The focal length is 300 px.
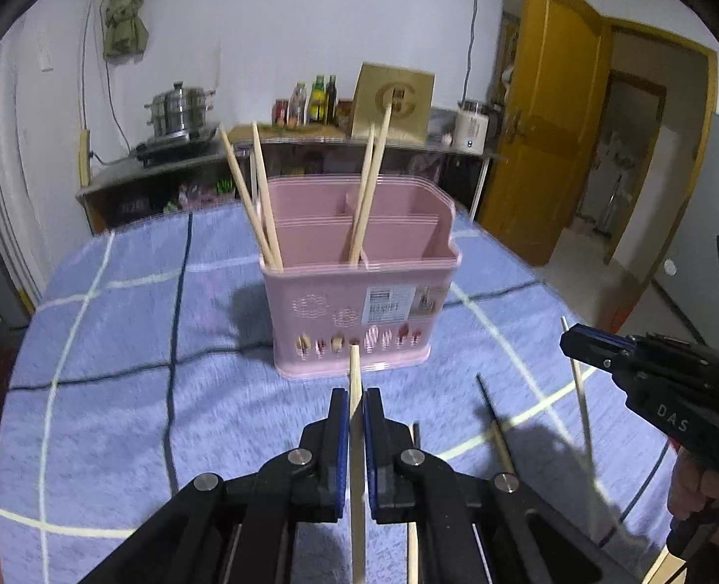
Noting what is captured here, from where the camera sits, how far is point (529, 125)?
1.192m

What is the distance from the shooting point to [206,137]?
0.898m

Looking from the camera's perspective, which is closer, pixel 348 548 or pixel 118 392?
pixel 348 548

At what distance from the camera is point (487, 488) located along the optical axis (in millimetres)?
62

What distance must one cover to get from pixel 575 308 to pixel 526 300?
168.3 centimetres

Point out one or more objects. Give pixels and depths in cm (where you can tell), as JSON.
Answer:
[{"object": "pink holder", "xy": [357, 290], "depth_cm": 20.9}, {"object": "chopstick", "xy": [355, 369]}]

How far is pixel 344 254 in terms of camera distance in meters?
0.237

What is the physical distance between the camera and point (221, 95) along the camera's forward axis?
3.695 feet

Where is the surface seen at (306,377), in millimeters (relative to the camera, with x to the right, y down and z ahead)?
(-45, 73, 249)

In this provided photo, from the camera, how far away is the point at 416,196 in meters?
0.269

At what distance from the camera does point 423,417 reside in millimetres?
229

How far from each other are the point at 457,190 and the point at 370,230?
1511mm

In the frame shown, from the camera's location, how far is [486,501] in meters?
0.059

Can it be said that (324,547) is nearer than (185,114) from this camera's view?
Yes

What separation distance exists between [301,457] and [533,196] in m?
1.853

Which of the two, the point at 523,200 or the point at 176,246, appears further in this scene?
the point at 523,200

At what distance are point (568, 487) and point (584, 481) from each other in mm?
22

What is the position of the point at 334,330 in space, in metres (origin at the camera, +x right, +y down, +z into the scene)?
(-0.020, 0.029, 0.231)
